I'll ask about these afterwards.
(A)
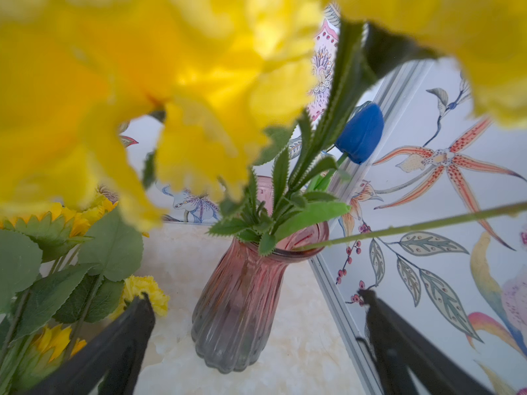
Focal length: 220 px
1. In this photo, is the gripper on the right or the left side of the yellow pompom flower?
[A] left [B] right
[B] right
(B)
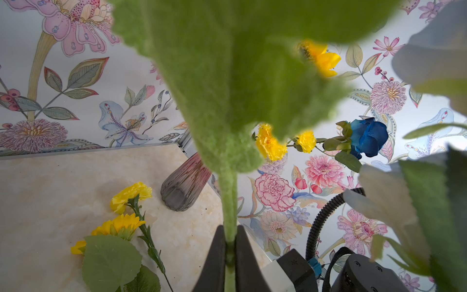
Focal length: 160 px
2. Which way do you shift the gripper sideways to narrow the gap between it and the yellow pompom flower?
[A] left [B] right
[A] left
